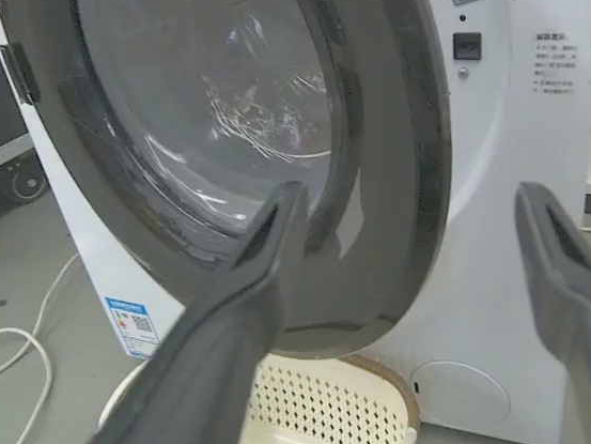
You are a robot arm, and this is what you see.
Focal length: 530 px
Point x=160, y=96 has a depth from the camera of 57 centimeters.
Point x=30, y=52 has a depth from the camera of 55 centimeters.
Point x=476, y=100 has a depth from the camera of 40 centimeters.
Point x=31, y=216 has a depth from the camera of 140 centimeters.
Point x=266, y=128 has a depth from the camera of 54 centimeters.
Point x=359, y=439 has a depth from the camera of 63 centimeters.
